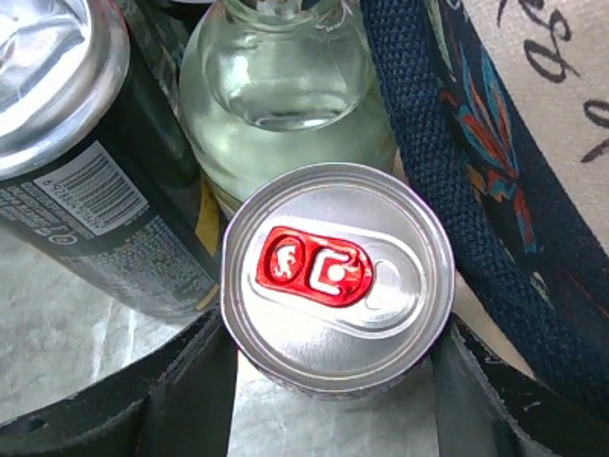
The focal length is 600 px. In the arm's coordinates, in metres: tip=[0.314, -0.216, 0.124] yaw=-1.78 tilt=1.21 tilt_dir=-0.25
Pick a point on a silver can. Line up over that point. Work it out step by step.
Silver can: pixel (337, 274)
Going straight down, the gripper lands at: (340, 321)
Gap right in the image ≈ -0.002 m
Gap up in the image ≈ 0.005 m
Image right, in the arm's axes = (cos(yaw), sin(yaw)) = (cos(-1.78), sin(-1.78)) = (-0.208, -0.978)
Image up, in the arm's axes = (-sin(yaw), cos(yaw)) = (0.978, -0.208)
Move = gap right × image right + gap up × image up = -0.002 × (-0.208, -0.978) + 0.005 × (0.978, -0.208) = (0.005, 0.001) m
New position = tip + move = (0.314, -0.216) + (0.005, 0.001) = (0.319, -0.215) m
Length of the move = √(0.005² + 0.001²) = 0.005 m
Lined up already (within 0.02 m)? 0.005 < 0.02, so yes
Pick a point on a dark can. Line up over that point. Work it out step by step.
Dark can: pixel (20, 99)
Going straight down, the gripper lands at: (340, 321)
Gap right in the image ≈ -0.068 m
Gap up in the image ≈ 0.036 m
Image right, in the arm's axes = (cos(yaw), sin(yaw)) = (cos(-1.78), sin(-1.78)) = (-0.208, -0.978)
Image up, in the arm's axes = (-sin(yaw), cos(yaw)) = (0.978, -0.208)
Move = gap right × image right + gap up × image up = -0.068 × (-0.208, -0.978) + 0.036 × (0.978, -0.208) = (0.049, 0.059) m
New position = tip + move = (0.314, -0.216) + (0.049, 0.059) = (0.363, -0.157) m
Length of the move = √(0.049² + 0.059²) = 0.077 m
Lined up already (within 0.02 m)? 0.077 ≥ 0.02, so no
